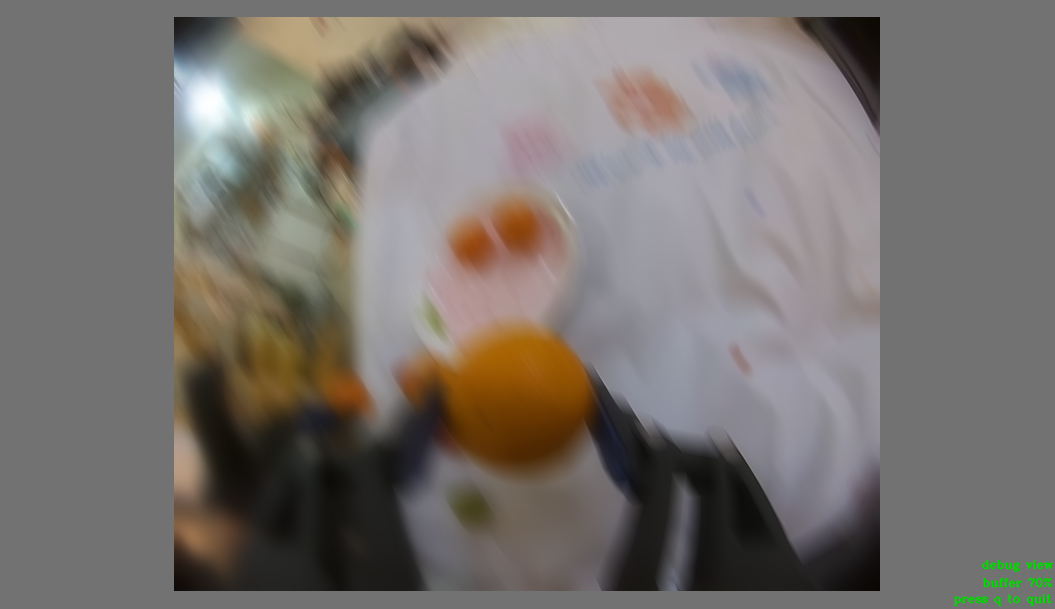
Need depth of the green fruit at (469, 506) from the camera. Looks like 18.3 cm.
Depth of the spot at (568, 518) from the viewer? 15.5 cm, roughly.
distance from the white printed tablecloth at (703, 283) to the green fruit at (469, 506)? Roughly 25.9 cm.
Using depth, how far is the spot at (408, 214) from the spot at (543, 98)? Roughly 29.4 cm.
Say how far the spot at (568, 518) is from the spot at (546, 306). That's roughly 17.4 cm.
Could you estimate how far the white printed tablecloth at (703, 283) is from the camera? It's about 17.0 cm away.
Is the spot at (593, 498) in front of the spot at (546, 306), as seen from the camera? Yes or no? yes
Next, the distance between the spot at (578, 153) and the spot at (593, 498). roughly 33.6 cm
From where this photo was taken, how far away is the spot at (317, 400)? I'd estimate 117.4 cm.
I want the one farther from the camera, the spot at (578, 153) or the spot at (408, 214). The spot at (408, 214) is the more distant one.
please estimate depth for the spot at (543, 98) Somewhere near 34.3 cm.
